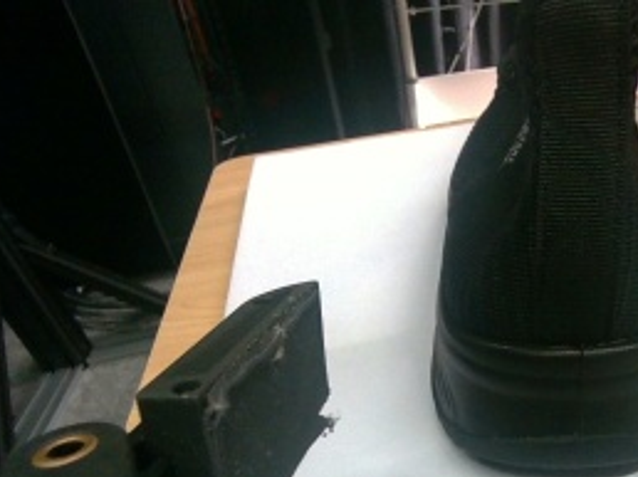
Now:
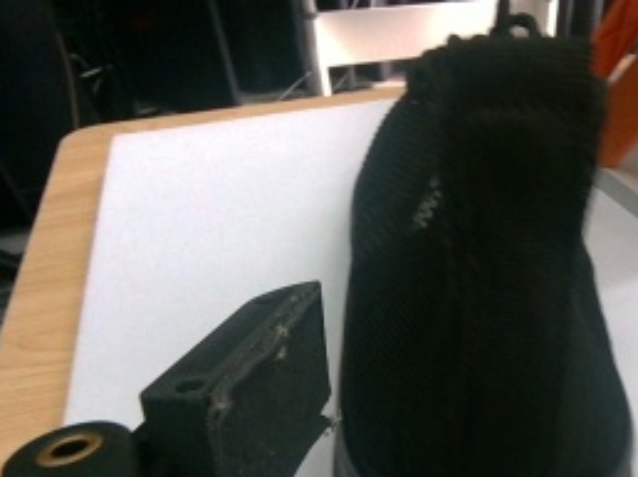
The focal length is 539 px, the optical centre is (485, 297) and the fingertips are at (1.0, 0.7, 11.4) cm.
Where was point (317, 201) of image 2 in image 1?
[420, 195]
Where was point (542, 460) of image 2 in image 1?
[607, 307]
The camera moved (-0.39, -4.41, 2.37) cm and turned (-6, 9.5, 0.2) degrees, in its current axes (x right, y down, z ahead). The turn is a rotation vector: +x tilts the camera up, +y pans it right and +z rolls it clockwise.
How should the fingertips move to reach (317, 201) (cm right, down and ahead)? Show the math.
Match in image 1: (420, 195)
Lens distortion: small
Without the rotation = (420, 195) rotated by (6, -9.5, -0.2) degrees = (323, 131)
Disparity in y = 131 - 201 = -70 px
Pixels from centre = 131 - 297 = -166 px
Depth = (focal length * move down - pixels from centre * move ahead) / disparity = (539 * (-4.41) - (-166) * 2.37) / (-70) = (-2376.99 - (-393.42)) / (-70) = -1983.57 / (-70) = 28.3 cm
Right of the camera = (x - centre x) * depth / focal length = (317 - 485) * 28.3 / 539 = -8.8 cm
Down from the camera = (y - centre y) * depth / focal length = (201 - 297) * 28.3 / 539 = -5.0 cm
Offset = (right, down, depth) - fingertips = (-8.8, -5.0, 28.3) - (1.0, 0.7, 11.4) = (-9.8, -5.7, 16.9) cm
If I closed now, would that point be between the fingertips? no
